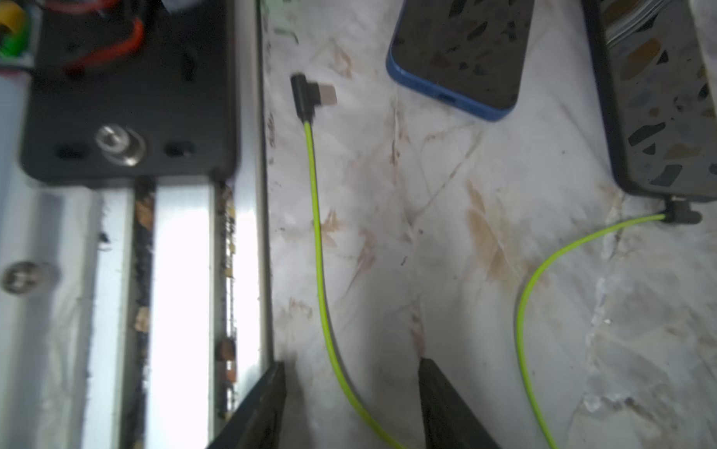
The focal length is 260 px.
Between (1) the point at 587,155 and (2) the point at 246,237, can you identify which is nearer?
(2) the point at 246,237

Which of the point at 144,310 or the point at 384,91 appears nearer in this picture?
the point at 144,310

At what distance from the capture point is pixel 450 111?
13.7cm

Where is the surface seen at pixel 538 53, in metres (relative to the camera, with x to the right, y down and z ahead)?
(0.106, -0.094, 0.157)

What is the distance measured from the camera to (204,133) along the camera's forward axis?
10.3cm

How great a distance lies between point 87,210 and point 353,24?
0.143 meters

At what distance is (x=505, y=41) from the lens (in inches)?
5.67

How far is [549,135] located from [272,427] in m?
0.180

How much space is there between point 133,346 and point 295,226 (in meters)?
0.070

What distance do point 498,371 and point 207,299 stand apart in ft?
0.406

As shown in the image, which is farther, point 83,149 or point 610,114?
point 610,114

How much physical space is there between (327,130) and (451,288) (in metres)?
0.088

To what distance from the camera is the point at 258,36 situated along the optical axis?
12.8 cm

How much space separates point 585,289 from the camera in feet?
0.426

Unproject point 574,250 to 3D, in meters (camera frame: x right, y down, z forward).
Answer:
(0.108, 0.012, 0.134)

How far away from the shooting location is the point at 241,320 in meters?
0.101

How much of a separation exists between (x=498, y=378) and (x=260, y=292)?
0.106 meters

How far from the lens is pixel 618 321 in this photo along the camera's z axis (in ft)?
0.425

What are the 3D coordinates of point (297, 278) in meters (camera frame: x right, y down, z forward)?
(-0.025, 0.021, 0.107)

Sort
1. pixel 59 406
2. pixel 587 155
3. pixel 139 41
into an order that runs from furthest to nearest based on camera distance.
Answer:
pixel 587 155, pixel 139 41, pixel 59 406

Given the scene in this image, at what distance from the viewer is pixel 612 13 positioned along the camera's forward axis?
0.538 feet

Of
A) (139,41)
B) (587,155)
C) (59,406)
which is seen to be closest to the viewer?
(59,406)

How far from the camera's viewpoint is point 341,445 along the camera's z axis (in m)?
0.097
